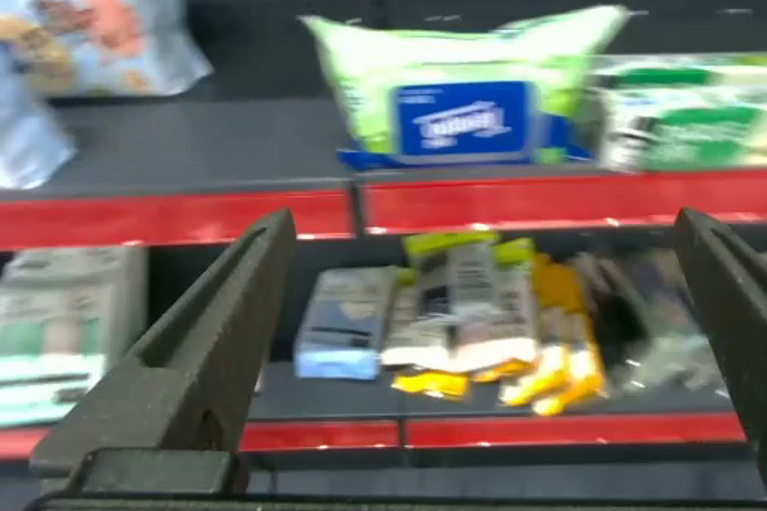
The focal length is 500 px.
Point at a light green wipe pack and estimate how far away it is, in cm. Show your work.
Location: (453, 99)
Opposite edges: (464, 35), (469, 162)
Apparent size = sqrt((469 - 464)**2 + (162 - 35)**2) = 127 px
Physical size ~ 8.8 cm
Distance from the camera = focal length * physical size / apparent size = 500 * 8.8 / 127 = 34.6 cm
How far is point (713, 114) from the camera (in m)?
0.351
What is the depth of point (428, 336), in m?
0.718
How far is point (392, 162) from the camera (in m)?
0.375
